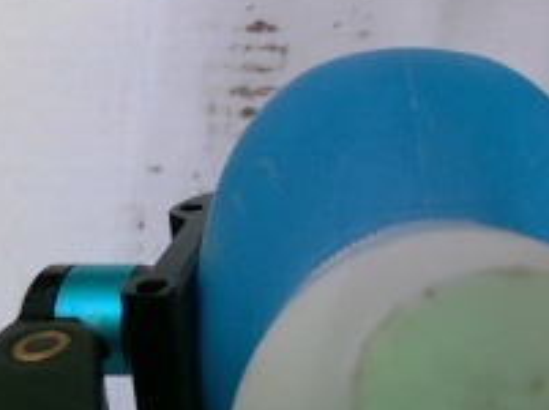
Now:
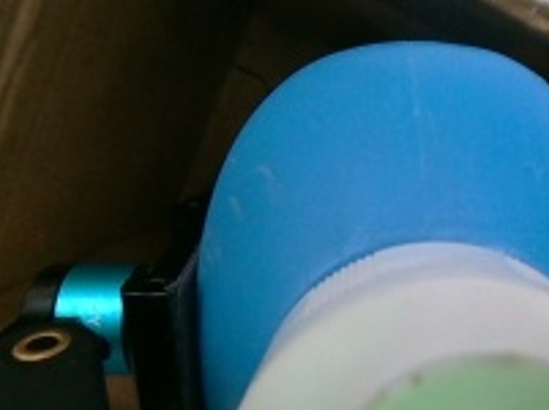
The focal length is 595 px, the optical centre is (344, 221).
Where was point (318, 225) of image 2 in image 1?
moved
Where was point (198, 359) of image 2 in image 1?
on the gripper
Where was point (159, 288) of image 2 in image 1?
on the gripper
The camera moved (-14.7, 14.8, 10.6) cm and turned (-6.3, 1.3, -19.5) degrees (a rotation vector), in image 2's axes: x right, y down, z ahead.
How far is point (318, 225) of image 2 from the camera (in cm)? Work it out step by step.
In image 1: it moved, so can't triangulate
Depth ≈ 7.7 cm
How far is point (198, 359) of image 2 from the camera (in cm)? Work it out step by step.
In image 1: it moves with the camera, so can't triangulate
Depth ≈ 8.8 cm
